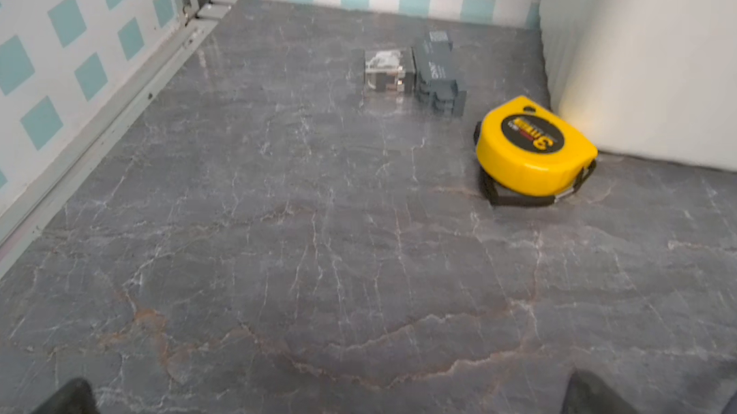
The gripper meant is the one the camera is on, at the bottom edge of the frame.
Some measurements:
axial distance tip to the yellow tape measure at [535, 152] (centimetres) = 16
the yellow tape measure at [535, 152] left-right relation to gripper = right
